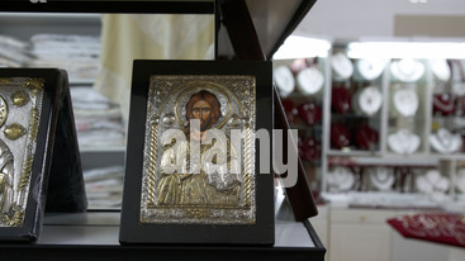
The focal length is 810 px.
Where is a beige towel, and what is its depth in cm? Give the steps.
Location: (148, 47)
Edge pixels: (99, 71), (213, 19)
Span in the image = √((213 - 99)² + (71 - 19)²) = 125 px
Real span ≈ 45.4 cm
Depth = focal length × real span / span in the image = 810 × 45.4 / 125 = 294.2 cm
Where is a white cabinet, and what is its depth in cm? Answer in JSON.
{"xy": [369, 259], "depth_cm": 444.6}
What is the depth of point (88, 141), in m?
3.318
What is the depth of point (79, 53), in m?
3.341
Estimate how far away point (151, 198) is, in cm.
167.4
